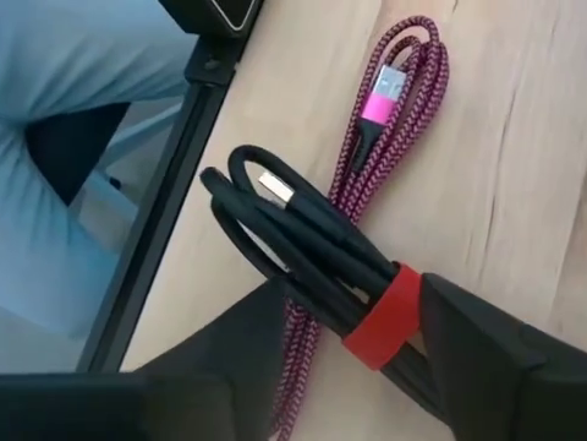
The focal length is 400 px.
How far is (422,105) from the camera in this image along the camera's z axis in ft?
0.472

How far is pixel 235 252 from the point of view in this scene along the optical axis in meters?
0.165

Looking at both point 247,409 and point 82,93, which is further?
point 82,93

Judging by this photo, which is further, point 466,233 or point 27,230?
point 27,230

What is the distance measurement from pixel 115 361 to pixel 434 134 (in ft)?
0.525

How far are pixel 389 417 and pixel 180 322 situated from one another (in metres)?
0.089

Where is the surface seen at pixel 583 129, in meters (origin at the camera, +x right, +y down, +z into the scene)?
(0.104, -0.032, 0.134)

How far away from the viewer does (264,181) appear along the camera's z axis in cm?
12.7

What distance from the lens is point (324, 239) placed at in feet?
0.380

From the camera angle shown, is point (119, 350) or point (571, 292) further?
point (119, 350)

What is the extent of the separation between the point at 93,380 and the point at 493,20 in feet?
0.588

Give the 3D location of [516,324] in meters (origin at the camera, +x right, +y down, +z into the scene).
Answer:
(0.043, 0.020, 0.073)

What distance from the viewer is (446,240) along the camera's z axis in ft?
0.459

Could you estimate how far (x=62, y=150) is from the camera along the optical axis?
644 millimetres

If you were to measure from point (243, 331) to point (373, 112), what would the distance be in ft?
0.333

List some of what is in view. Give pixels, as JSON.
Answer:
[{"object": "pink braided cable", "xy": [385, 110]}]

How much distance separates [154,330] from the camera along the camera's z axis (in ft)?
0.552

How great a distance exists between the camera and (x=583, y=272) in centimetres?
12.4
